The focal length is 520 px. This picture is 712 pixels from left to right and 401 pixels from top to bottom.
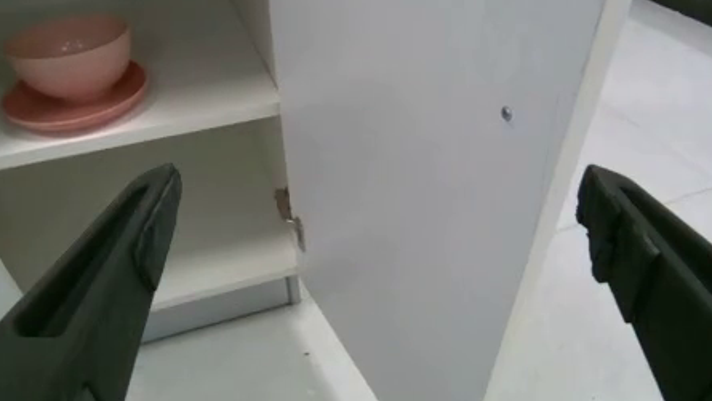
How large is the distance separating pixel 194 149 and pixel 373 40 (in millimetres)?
660

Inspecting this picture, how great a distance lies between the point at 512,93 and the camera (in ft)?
0.929

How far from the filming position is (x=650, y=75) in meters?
1.467

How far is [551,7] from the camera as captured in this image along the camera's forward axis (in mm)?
244

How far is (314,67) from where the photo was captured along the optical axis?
506mm

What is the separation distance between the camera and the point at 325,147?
0.545 meters

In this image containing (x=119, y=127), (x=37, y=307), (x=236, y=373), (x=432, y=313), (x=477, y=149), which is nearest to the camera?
(x=37, y=307)

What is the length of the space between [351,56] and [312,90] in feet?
0.340

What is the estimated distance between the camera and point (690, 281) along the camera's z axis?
0.086m

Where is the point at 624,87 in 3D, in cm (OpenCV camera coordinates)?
(74.3, -31.2, 142.4)

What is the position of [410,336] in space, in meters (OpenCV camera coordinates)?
(0.055, 0.135, 0.511)

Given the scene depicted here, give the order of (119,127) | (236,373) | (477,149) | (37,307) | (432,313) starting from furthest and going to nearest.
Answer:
(236,373) > (119,127) > (432,313) > (477,149) > (37,307)

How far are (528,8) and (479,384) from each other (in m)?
0.298

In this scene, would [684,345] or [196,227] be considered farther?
[196,227]

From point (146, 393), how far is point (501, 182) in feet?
2.205

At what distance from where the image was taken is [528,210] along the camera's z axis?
30.3 centimetres

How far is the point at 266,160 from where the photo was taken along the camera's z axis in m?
0.904

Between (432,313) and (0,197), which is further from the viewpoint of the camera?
(0,197)

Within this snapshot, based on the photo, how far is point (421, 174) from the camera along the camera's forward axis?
39.4cm

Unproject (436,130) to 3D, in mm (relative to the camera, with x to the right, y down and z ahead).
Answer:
(56, -48, 358)

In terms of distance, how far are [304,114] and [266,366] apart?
0.433 m

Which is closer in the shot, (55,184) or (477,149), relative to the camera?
(477,149)
